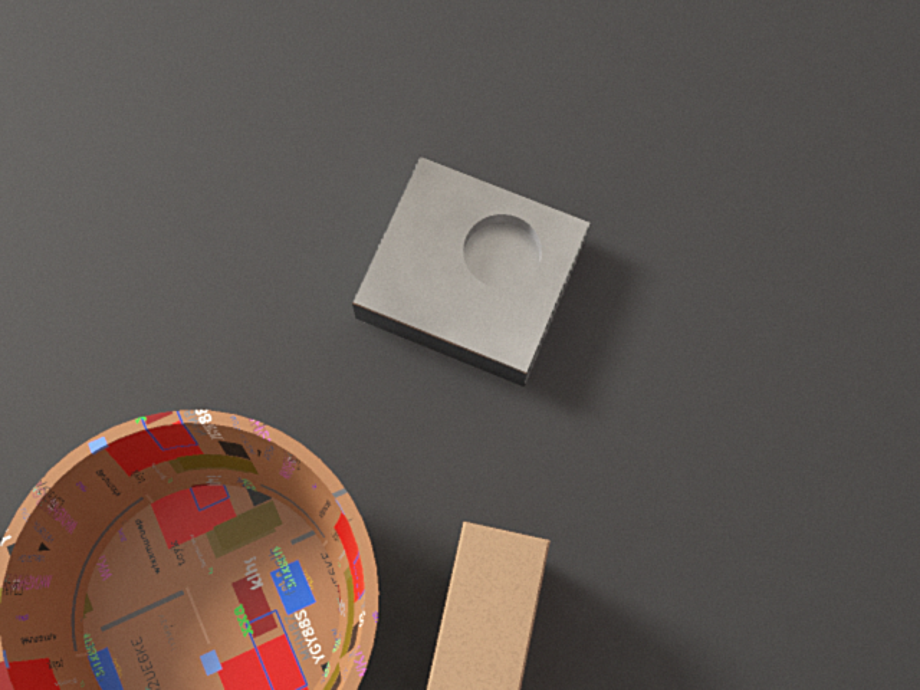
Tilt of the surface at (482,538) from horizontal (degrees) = 0
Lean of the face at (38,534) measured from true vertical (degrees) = 10
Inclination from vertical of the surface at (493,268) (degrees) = 90
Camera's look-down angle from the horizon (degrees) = 74
